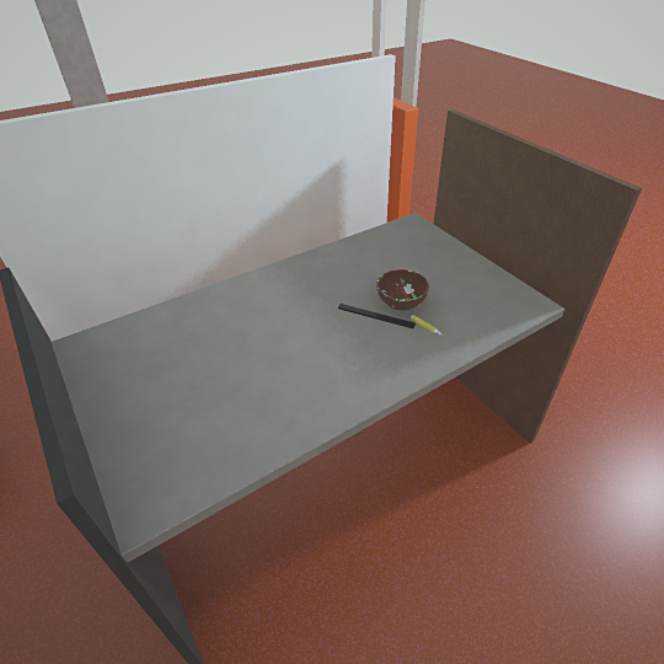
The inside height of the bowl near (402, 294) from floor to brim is 5cm.
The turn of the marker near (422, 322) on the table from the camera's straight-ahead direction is 42 deg.
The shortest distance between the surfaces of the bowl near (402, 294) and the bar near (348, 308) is 2cm.
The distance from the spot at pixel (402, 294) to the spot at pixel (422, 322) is 12cm.
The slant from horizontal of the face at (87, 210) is 90 deg.
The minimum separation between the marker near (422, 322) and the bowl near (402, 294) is 2cm.
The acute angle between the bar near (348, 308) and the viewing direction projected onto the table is 64 deg.
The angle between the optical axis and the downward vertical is 48 deg.
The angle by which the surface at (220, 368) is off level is 0 deg.
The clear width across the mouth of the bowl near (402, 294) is 12cm.
